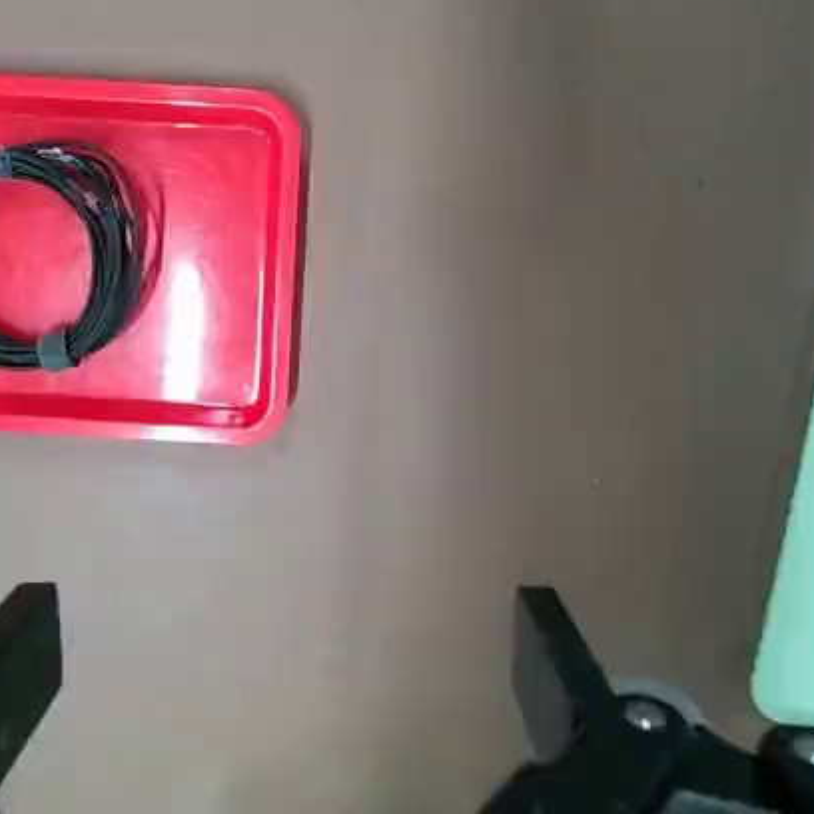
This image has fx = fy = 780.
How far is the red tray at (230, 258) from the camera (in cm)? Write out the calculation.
True size ≈ 26.9 cm
Opposite edges: (61, 433), (78, 78)
Size in the image = √((78 - 61)² + (433 - 78)²) = 355 px
Depth = focal length × true size / size in the image = 780 × 26.9 / 355 = 59.1 cm
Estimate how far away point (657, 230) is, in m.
0.596
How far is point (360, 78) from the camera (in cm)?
57.9
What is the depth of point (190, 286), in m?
0.610
